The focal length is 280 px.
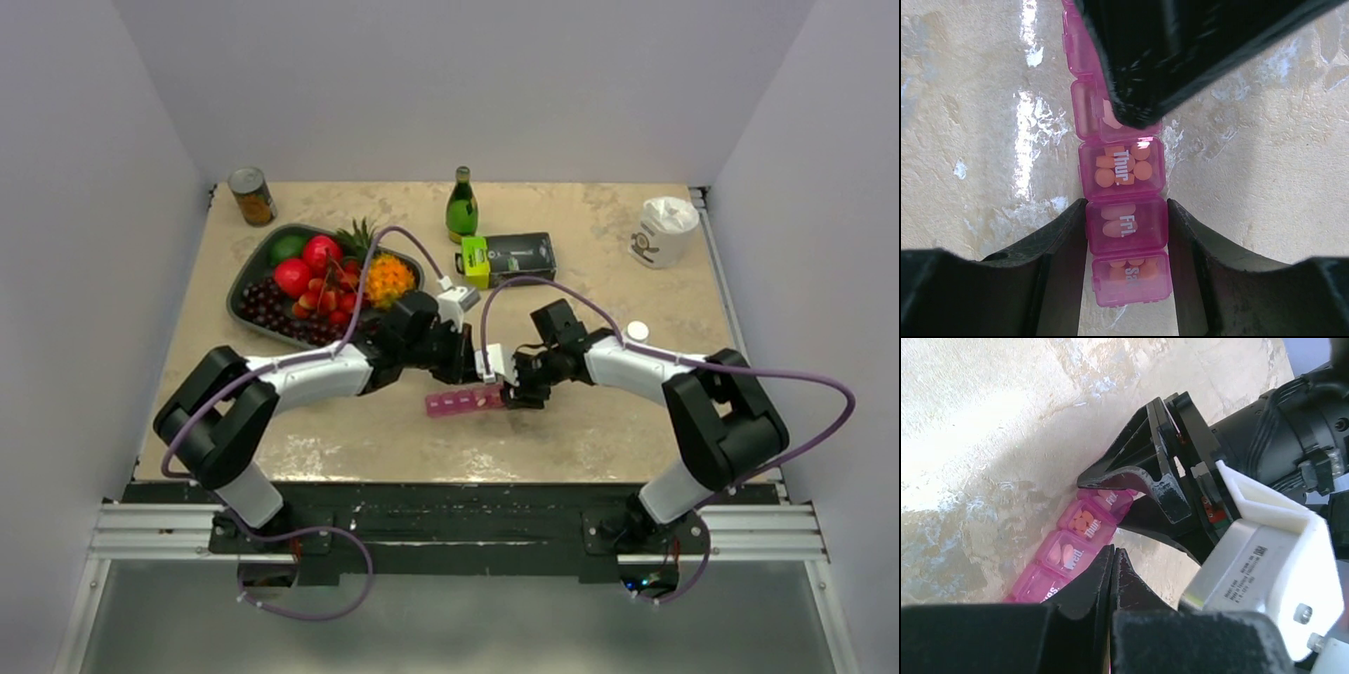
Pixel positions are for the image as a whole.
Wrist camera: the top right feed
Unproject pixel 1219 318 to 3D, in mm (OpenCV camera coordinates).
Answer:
(22, 36, 68)

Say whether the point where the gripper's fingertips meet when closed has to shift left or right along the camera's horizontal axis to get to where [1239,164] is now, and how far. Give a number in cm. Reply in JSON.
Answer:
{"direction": "right", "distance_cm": 6.4}

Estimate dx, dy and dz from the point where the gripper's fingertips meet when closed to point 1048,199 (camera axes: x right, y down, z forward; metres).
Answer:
(-0.043, -0.003, 0.000)

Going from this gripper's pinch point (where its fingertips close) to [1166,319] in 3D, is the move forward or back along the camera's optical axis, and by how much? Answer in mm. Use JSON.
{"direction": "forward", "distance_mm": 21}

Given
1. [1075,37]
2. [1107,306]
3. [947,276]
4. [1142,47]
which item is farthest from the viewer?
[1107,306]

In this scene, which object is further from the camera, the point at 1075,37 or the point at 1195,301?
the point at 1075,37

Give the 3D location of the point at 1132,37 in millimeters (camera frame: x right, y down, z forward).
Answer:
(0, -33, 67)

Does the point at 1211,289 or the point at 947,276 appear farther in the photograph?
the point at 1211,289

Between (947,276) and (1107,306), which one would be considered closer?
(947,276)

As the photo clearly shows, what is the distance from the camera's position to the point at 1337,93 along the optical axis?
157mm

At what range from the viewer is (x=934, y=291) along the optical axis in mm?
34

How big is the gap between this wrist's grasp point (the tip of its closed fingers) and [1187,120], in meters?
0.06

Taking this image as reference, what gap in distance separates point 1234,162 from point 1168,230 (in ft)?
0.19

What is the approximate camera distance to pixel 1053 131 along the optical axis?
0.472ft

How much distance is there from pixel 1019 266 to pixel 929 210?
0.12 meters

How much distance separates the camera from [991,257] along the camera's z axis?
0.07m

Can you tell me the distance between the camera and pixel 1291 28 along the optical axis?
0.05 metres

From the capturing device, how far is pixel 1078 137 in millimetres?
134

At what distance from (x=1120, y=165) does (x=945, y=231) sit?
10.3 centimetres

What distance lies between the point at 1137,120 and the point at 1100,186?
0.165ft

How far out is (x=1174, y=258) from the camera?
4.81 inches

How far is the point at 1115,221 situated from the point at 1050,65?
84mm

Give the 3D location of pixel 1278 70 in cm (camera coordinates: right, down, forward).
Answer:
(8.2, -5.6, 15.1)

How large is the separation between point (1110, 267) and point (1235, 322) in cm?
8.4

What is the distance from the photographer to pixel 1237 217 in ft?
0.54

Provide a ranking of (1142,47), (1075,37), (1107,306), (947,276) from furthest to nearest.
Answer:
(1107,306) > (1075,37) > (1142,47) > (947,276)

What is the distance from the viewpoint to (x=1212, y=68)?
61mm
